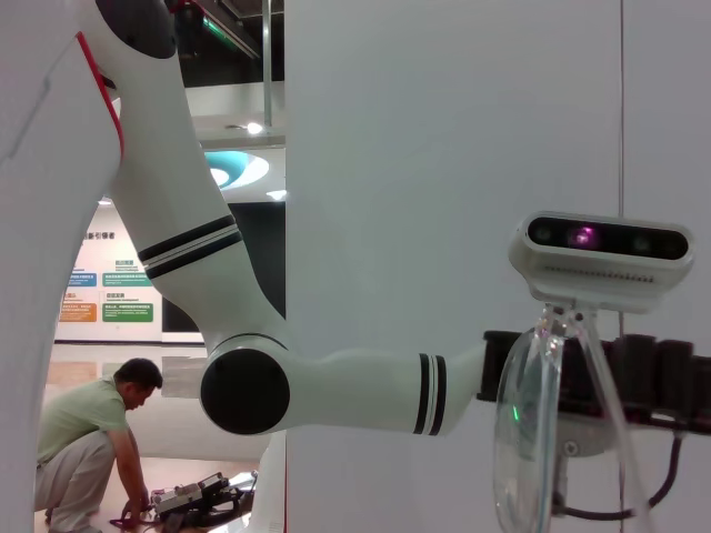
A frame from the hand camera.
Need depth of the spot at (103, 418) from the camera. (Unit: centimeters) Looks like 245.4 cm.
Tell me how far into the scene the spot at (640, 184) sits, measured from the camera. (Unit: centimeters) 69.6 cm or so.
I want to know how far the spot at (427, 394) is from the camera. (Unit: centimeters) About 47.6 cm.
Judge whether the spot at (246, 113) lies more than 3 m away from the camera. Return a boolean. True
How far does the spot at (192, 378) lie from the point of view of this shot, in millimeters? It's 4835 mm away.
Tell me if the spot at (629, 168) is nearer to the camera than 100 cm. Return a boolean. True
